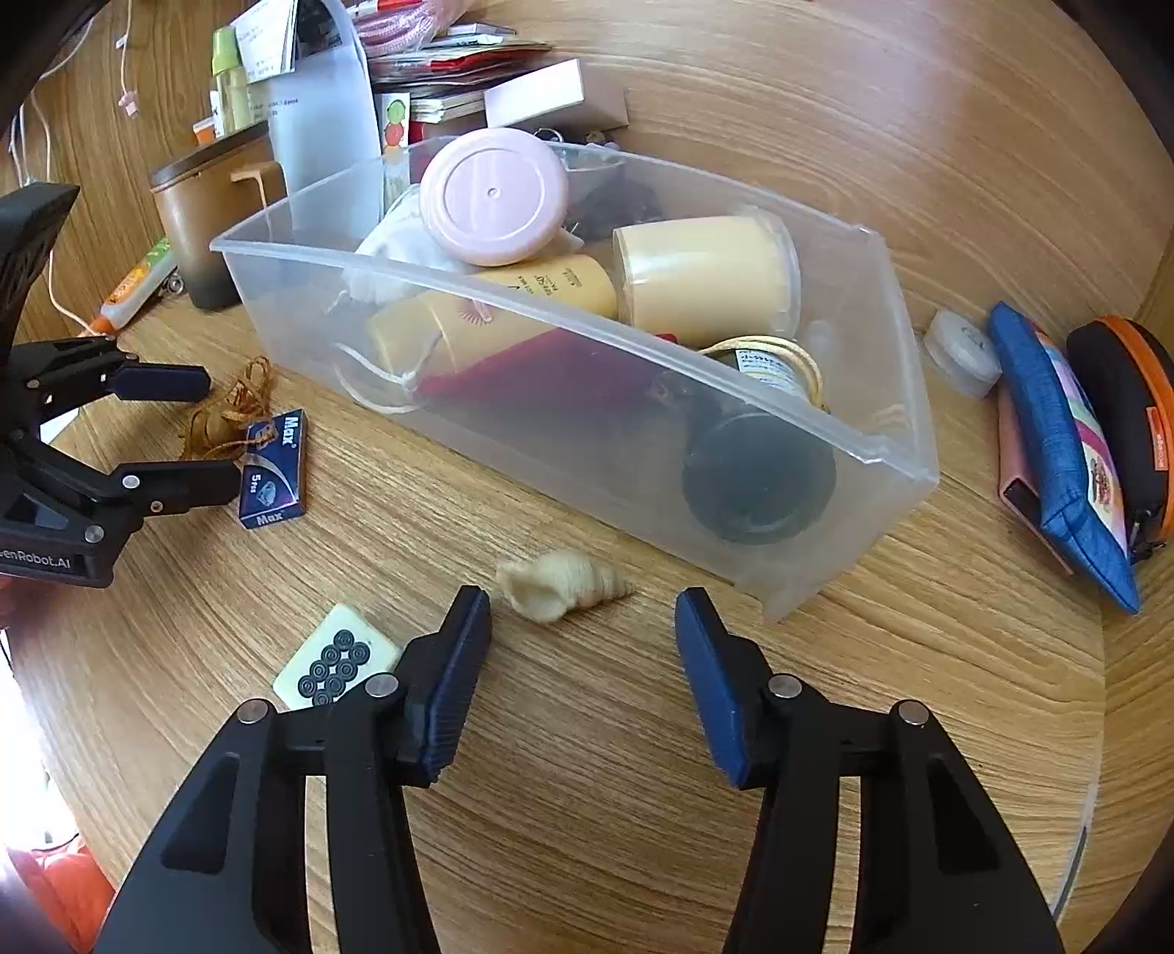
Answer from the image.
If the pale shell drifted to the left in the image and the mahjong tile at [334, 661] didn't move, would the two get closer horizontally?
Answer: Yes.
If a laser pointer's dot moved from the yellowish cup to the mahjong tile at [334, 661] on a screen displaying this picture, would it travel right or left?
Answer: Left.
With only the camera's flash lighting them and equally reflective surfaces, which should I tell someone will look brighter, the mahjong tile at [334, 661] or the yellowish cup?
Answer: The mahjong tile.
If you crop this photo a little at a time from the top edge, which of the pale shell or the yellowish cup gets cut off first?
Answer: The yellowish cup.
